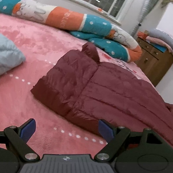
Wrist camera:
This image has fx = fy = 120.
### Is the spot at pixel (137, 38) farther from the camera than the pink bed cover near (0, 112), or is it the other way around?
My answer is the spot at pixel (137, 38).

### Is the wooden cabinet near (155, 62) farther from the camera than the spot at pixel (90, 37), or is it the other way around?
My answer is the wooden cabinet near (155, 62).

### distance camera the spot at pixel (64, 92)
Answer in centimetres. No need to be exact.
Estimated at 20 cm.

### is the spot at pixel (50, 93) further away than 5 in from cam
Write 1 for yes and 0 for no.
1

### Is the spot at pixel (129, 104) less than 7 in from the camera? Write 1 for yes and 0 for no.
0

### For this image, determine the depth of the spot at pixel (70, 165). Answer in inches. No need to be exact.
That's 2 in.

